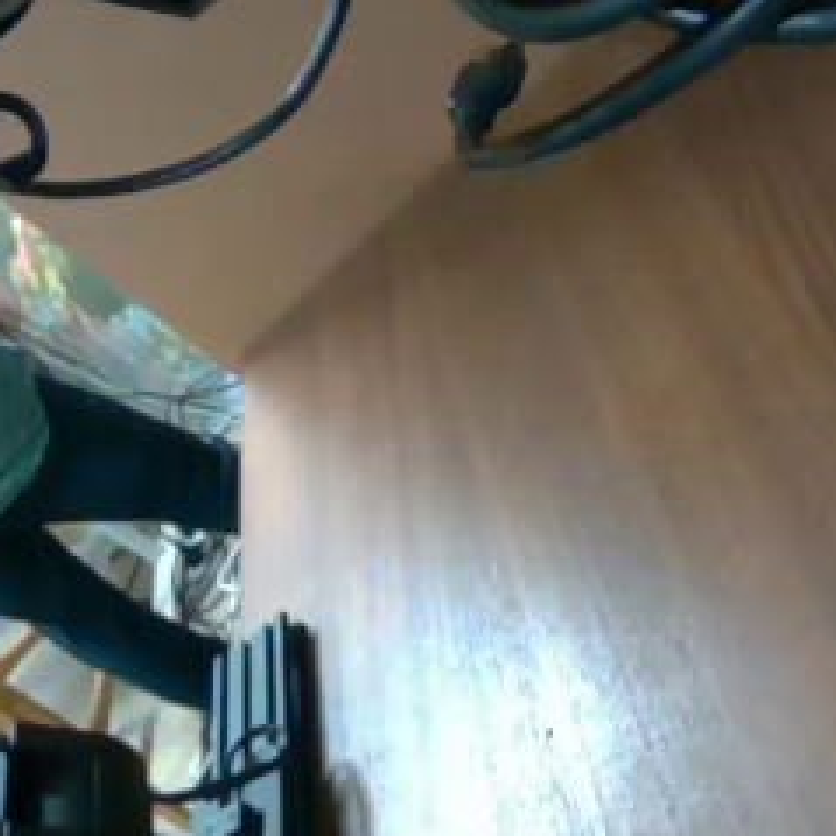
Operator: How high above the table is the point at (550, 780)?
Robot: 0.000 m.
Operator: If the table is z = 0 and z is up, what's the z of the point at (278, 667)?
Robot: 0.018 m.
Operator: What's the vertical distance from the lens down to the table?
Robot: 0.365 m.
